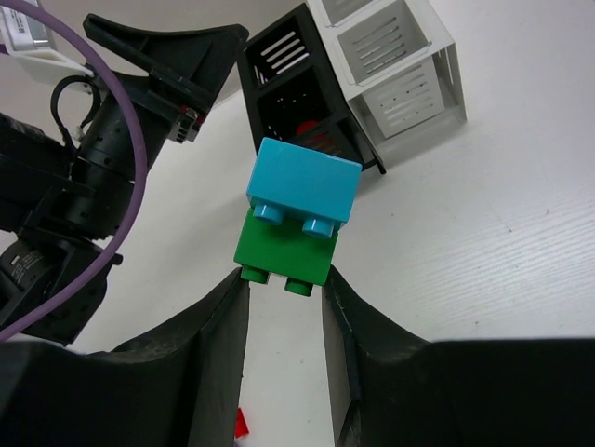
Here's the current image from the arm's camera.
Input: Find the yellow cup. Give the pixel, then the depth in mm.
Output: This photo doesn't show any yellow cup.
Input: Is there a teal brick in this image? Yes or no?
Output: yes
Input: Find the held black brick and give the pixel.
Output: I can't find the held black brick in this picture.
Input: How much distance separates the camera from the green brick? Use a full sentence.
Output: The estimated depth of the green brick from the camera is 125 mm.
